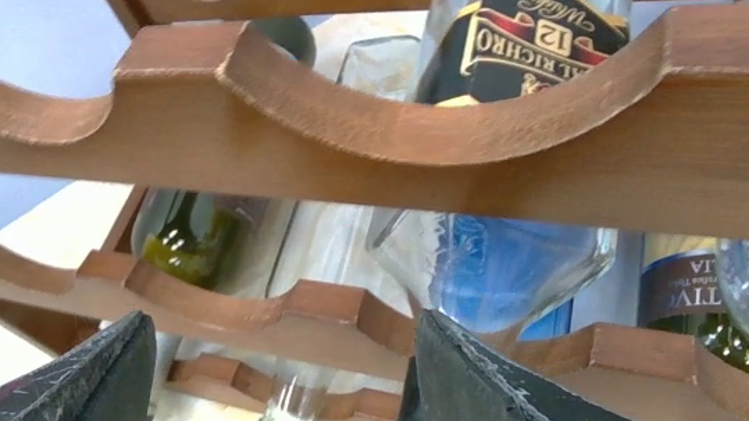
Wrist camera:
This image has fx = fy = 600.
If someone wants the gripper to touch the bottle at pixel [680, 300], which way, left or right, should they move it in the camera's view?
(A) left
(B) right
B
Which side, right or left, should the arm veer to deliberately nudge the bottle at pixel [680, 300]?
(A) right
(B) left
A
